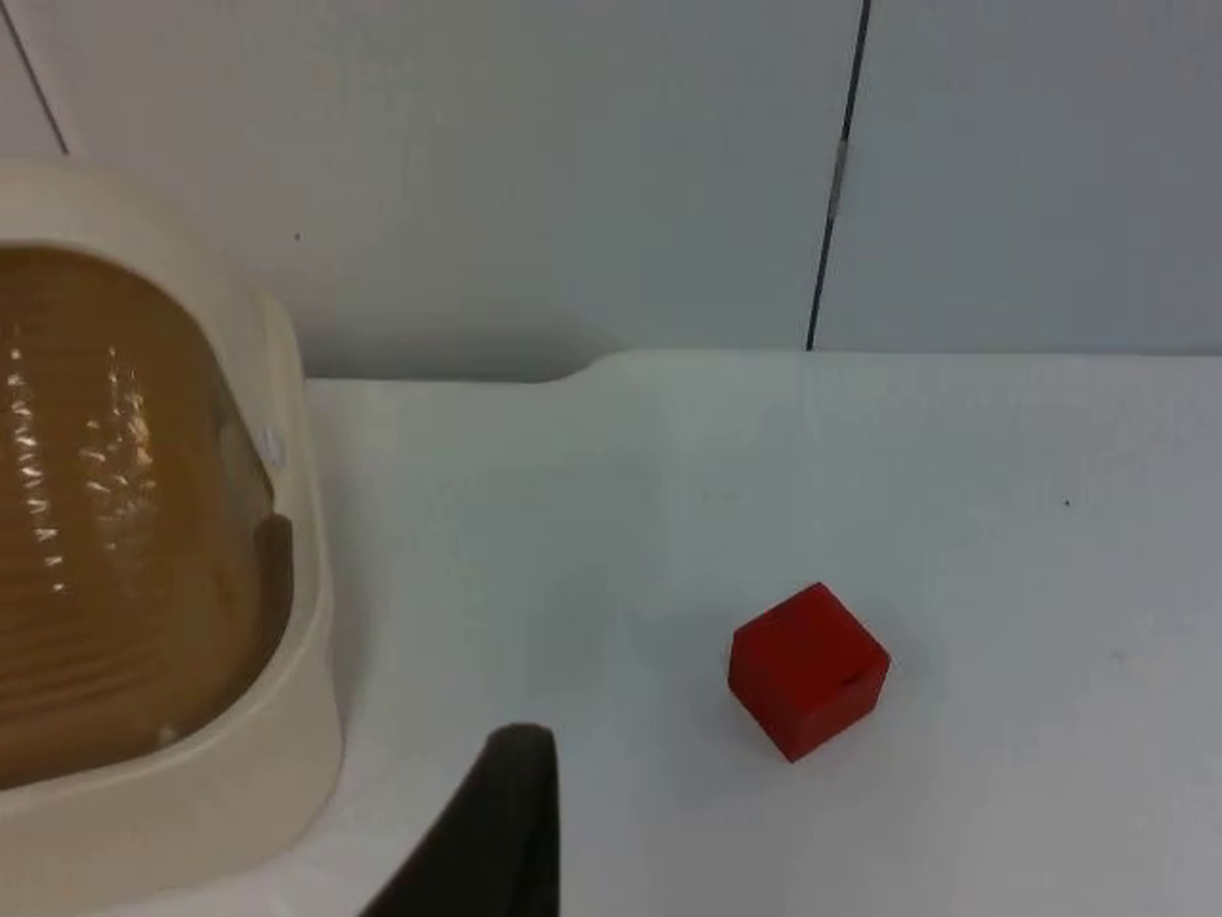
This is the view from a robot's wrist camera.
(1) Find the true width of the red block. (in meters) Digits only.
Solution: 0.068
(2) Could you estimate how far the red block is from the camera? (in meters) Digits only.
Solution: 0.511
